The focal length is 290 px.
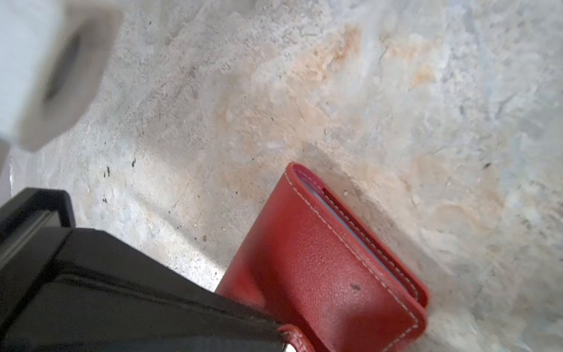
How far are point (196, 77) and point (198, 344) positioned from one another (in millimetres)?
146

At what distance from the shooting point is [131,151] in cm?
24.5

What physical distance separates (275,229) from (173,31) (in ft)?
0.501

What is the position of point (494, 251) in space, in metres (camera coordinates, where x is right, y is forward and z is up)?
(0.068, 0.084, -0.023)

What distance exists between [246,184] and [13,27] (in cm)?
11.0

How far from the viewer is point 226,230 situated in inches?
6.60

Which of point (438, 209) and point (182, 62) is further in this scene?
point (182, 62)

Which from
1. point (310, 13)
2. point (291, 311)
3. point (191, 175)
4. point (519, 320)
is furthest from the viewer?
point (191, 175)

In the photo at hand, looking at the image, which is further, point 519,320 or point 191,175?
point 191,175

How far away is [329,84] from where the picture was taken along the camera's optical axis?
128 millimetres

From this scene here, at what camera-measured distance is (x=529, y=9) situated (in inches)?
3.36

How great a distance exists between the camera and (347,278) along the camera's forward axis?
10.1 cm

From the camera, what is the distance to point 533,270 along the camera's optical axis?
0.078 meters

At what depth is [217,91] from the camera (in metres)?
0.177

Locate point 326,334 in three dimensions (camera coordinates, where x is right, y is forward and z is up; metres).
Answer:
(0.017, 0.104, -0.058)

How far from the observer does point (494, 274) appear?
0.274 feet

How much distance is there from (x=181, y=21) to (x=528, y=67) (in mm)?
188

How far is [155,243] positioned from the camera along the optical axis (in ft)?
0.720

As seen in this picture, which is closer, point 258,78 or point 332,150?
point 332,150

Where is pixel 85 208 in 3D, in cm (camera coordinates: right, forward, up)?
(-20.0, 31.0, -3.3)

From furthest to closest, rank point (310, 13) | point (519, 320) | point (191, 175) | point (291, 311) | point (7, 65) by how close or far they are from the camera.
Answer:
1. point (191, 175)
2. point (310, 13)
3. point (291, 311)
4. point (519, 320)
5. point (7, 65)

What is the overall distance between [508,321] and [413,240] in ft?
0.120

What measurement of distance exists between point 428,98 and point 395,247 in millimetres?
51
